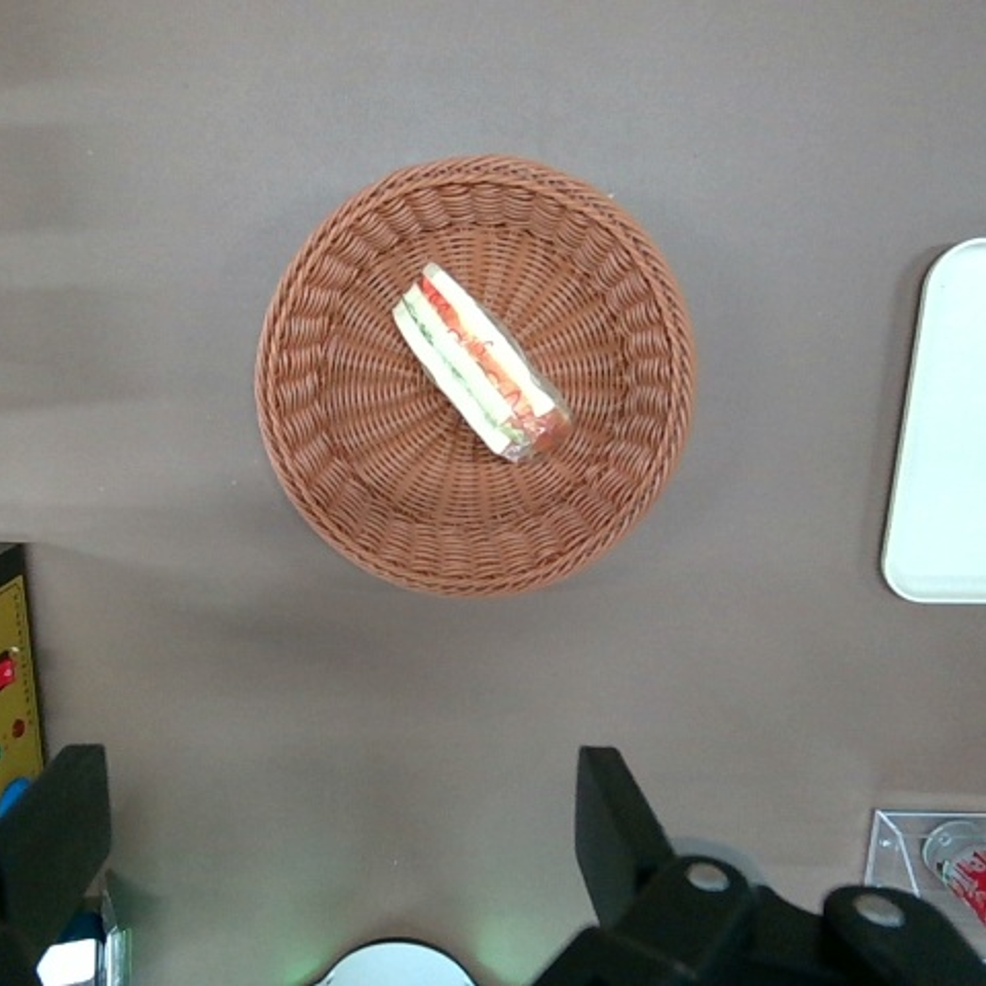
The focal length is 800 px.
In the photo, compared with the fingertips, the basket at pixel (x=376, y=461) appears higher.
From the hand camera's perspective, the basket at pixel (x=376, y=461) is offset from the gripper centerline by 1.1 centimeters up.
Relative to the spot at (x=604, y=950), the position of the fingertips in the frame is higher.
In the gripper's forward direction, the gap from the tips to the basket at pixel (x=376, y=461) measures 44.0 centimeters.
